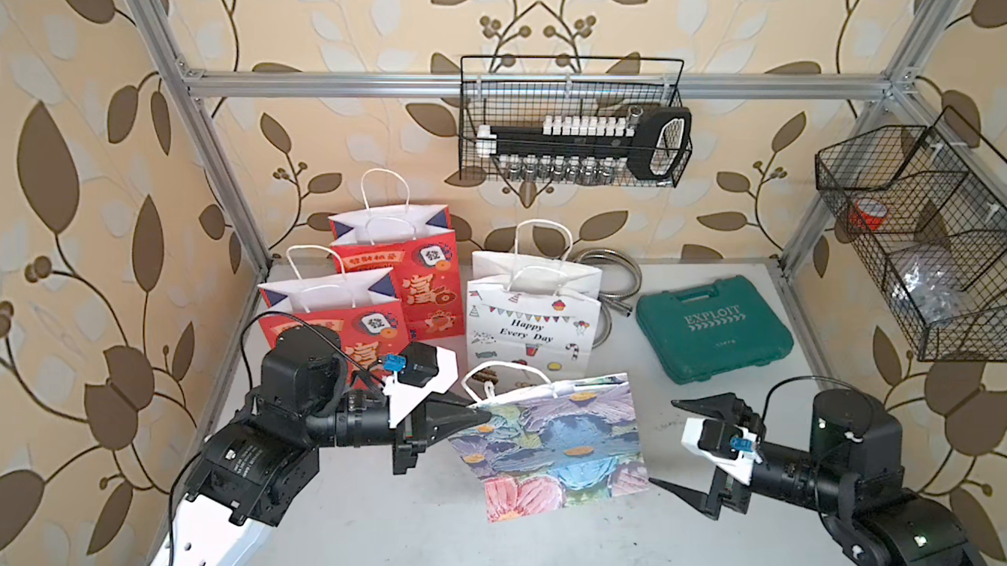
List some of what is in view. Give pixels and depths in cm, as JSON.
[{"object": "black socket set holder", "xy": [645, 143], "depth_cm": 84.9}, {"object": "clear plastic bag", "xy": [934, 291], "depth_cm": 72.0}]
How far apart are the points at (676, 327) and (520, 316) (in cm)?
35.8
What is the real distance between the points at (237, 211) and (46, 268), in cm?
49.0
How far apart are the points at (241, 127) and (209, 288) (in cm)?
31.2
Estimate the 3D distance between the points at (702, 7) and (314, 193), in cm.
77.0
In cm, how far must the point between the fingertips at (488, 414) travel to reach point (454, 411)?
4.7
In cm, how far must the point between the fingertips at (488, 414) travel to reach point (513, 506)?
18.2
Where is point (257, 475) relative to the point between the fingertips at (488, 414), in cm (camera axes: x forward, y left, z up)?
-13.3, 18.9, -2.6
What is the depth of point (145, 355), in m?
0.870
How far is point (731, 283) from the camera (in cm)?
112.5
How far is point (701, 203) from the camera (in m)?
1.133
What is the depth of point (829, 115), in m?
0.986
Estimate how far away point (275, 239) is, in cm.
123.6
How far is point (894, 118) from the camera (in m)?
0.911
